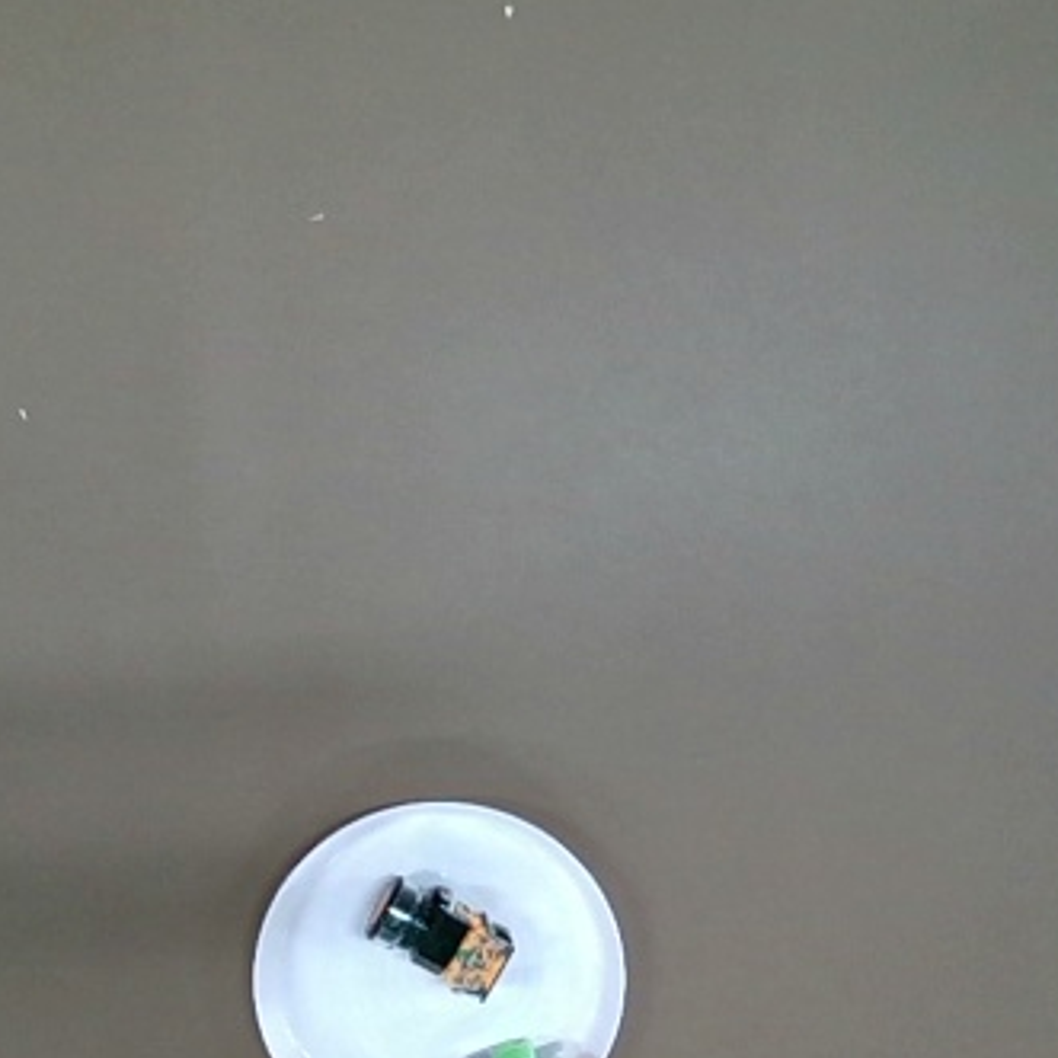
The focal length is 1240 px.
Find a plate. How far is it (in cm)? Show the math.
Location: (353, 1021)
Opposite edges: (254, 981), (624, 981)
Span in pixels = 624 − 254 = 370 px
Physical span ≈ 18.6 cm
Depth = focal length × physical span / span in pixels = 1240 × 18.6 / 370 = 62.3 cm
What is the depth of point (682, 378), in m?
0.597
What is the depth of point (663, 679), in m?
0.617
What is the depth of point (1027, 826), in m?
0.635
